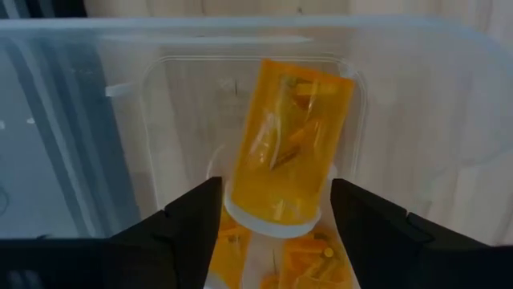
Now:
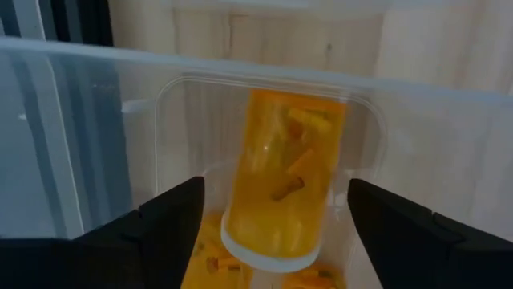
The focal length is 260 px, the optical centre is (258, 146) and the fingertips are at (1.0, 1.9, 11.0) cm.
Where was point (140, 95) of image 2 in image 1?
[124, 79]
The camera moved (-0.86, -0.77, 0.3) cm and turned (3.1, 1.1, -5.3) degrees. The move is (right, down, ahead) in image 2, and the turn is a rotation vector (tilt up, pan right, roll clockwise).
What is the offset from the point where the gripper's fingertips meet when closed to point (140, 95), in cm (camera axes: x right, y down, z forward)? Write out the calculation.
In image 1: (124, 79)
Lens distortion: small, but the shift is too small to rely on once the turn is undone
Estimated depth ~ 13.0 cm
Right of the camera = (x - centre x) * depth / focal length = (140 - 258) * 13.0 / 260 = -5.9 cm
Down from the camera = (y - centre y) * depth / focal length = (95 - 146) * 13.0 / 260 = -2.5 cm
Offset = (right, down, depth) - fingertips = (-5.9, -2.5, 13.0) - (1.0, 1.9, 11.0) = (-6.9, -4.4, 2.0) cm
If I closed now, would that point be between the fingertips? no
